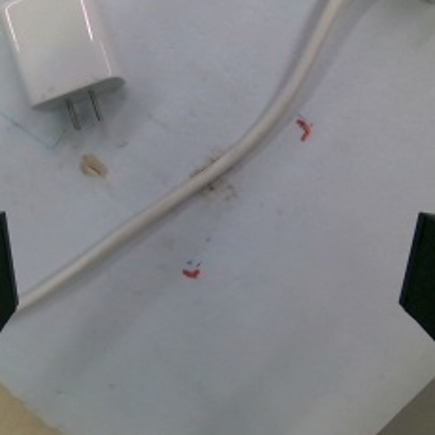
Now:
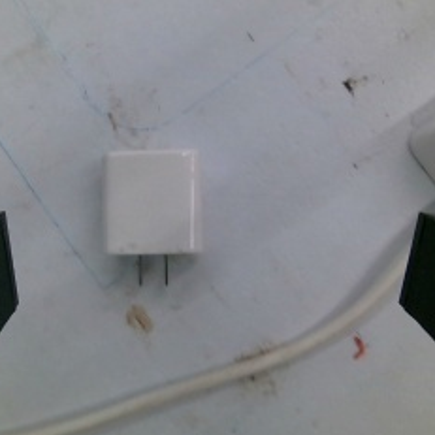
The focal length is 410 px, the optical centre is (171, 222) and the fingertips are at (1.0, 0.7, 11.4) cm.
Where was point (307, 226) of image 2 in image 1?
[224, 25]
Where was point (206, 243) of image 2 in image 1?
[127, 71]
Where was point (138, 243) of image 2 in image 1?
[56, 85]
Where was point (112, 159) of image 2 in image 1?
[7, 11]
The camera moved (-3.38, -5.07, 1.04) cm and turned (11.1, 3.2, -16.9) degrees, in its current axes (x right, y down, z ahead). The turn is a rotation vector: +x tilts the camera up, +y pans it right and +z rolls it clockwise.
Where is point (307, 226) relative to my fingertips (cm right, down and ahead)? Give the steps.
Same point in image 1: (224, 25)
Lens distortion: small
Without the rotation = (224, 25) rotated by (-11.1, -3.2, 16.9) degrees = (238, 134)
Disparity in y = 134 − 226 = -92 px
Pixels from centre = 134 − 222 = -88 px
Depth = (focal length × move down − pixels from centre × move ahead) ÷ disparity = (410 × (-5.07) − (-88) × 1.04) ÷ (-92) = (-2078.7 − (-91.52)) ÷ (-92) = -1987.18 ÷ (-92) = 21.6 cm
Right of the camera = (x − centre x) × depth ÷ focal length = (307 − 171) × 21.6 ÷ 410 = 7.2 cm
Down from the camera = (y − centre y) × depth ÷ focal length = (226 − 222) × 21.6 ÷ 410 = 0.2 cm
Offset = (right, down, depth) − fingertips = (7.2, 0.2, 21.6) − (1.0, 0.7, 11.4) = (6.2, -0.5, 10.2) cm
Would the fingertips close on that exact spot? no
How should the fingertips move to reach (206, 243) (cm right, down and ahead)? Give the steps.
Same point in image 1: (127, 71)
Lens distortion: small
Without the rotation = (127, 71) rotated by (-11.1, -3.2, 16.9) degrees = (139, 146)
Disparity in y = 146 − 243 = -97 px
Pixels from centre = 146 − 222 = -76 px
Depth = (focal length × move down − pixels from centre × move ahead) ÷ disparity = (410 × (-5.07) − (-76) × 1.04) ÷ (-97) = (-2078.7 − (-79.04)) ÷ (-97) = -1999.66 ÷ (-97) = 20.6 cm
Right of the camera = (x − centre x) × depth ÷ focal length = (206 − 171) × 20.6 ÷ 410 = 1.8 cm
Down from the camera = (y − centre y) × depth ÷ focal length = (243 − 222) × 20.6 ÷ 410 = 1.1 cm
Offset = (right, down, depth) − fingertips = (1.8, 1.1, 20.6) − (1.0, 0.7, 11.4) = (0.8, 0.4, 9.2) cm
Would the fingertips close on that exact spot? no
